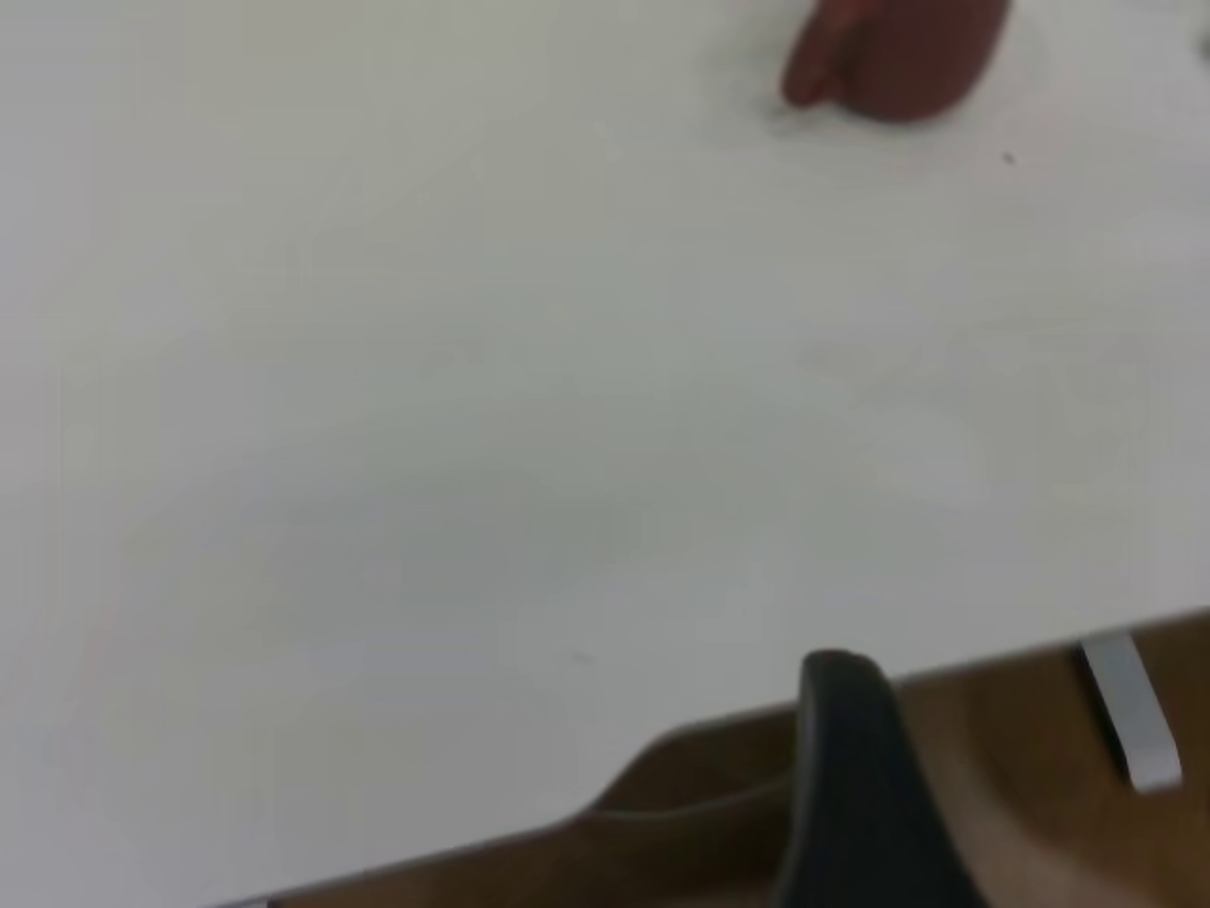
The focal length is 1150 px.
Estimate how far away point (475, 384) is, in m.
0.524
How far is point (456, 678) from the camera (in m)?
0.467
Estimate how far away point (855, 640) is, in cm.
48.7
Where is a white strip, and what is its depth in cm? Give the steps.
Pixel: (1127, 712)
Opposite edges: (1110, 719), (1158, 702)
Size in pixels = sqrt((1158 - 1110)**2 + (719 - 702)**2) = 51 px
Physical size ~ 5.7 cm
Depth = focal length * physical size / size in pixels = 1150 * 5.7 / 51 = 128.5 cm
